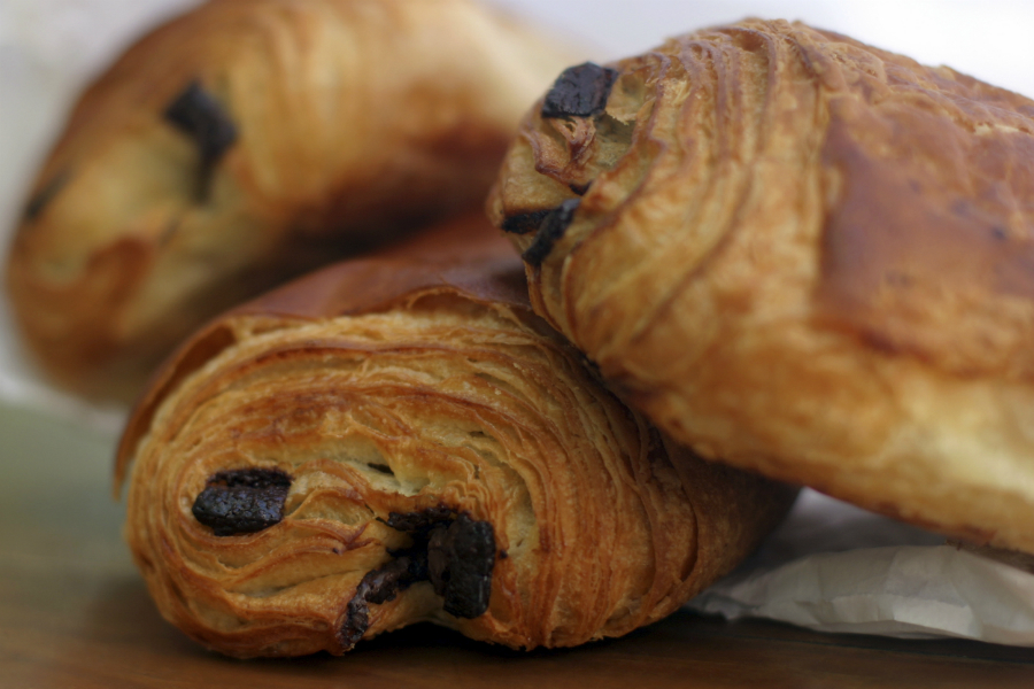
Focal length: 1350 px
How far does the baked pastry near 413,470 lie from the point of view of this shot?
17.1 cm
